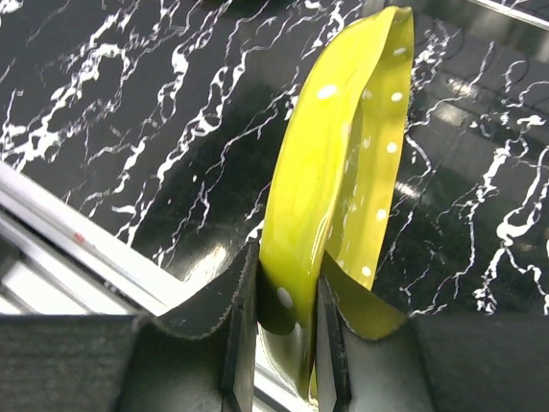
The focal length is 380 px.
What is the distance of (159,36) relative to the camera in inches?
15.55

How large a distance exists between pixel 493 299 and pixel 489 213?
0.071 metres

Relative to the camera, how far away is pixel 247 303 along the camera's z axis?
0.097 m

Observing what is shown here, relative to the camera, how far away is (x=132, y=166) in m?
0.353

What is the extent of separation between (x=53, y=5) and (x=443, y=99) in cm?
43.0

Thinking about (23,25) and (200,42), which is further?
(23,25)

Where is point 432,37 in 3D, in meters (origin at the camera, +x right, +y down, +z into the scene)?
(0.158, -0.168, 0.366)

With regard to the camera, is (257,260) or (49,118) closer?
(257,260)

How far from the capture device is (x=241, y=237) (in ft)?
1.061

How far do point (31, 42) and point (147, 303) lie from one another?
314 mm

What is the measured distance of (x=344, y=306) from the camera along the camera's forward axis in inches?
3.33

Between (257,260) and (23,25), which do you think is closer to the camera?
(257,260)

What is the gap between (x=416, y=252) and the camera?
1.003ft

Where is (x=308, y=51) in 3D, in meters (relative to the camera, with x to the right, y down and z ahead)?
(0.034, -0.155, 0.373)

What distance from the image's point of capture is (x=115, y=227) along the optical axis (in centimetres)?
33.7

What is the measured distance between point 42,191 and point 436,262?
35.6cm

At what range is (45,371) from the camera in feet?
0.103

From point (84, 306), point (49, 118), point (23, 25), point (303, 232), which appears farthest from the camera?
point (23, 25)

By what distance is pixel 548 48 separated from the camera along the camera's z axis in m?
0.309

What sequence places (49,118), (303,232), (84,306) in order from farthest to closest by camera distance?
(49,118)
(84,306)
(303,232)

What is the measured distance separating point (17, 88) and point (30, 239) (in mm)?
165

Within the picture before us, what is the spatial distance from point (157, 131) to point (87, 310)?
0.560ft

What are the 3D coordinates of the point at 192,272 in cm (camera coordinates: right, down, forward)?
(-6.9, 5.6, 31.8)
